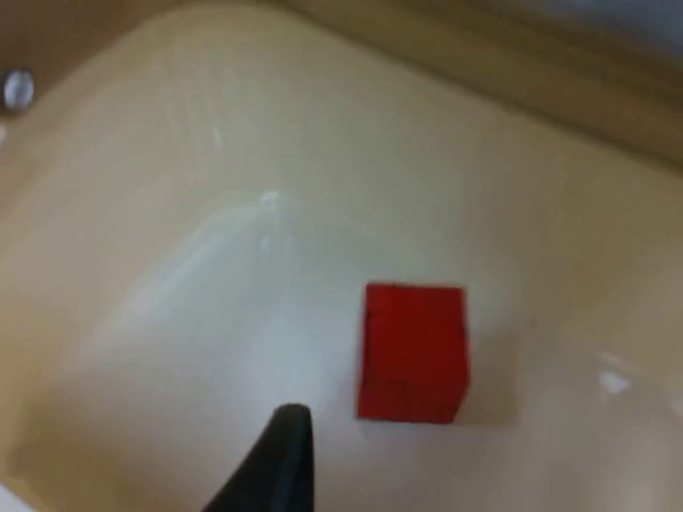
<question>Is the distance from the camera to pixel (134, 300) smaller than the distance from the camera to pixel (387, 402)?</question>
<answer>No</answer>
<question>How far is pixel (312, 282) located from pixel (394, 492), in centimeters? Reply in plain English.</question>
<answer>The actual distance between pixel (312, 282) and pixel (394, 492) is close to 13 centimetres.</answer>
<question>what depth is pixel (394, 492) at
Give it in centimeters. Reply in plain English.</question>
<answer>The camera depth at pixel (394, 492) is 31 centimetres.</answer>
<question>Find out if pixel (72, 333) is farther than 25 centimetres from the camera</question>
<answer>Yes</answer>
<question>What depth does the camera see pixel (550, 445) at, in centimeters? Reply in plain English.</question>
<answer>By my estimate, pixel (550, 445) is 33 centimetres from the camera.</answer>
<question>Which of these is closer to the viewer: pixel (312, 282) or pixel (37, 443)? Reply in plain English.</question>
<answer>Weighing pixel (312, 282) against pixel (37, 443) for camera distance, the nearer is pixel (37, 443).</answer>
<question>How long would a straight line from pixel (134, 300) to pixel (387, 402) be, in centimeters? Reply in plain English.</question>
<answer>The actual distance between pixel (134, 300) and pixel (387, 402) is close to 16 centimetres.</answer>
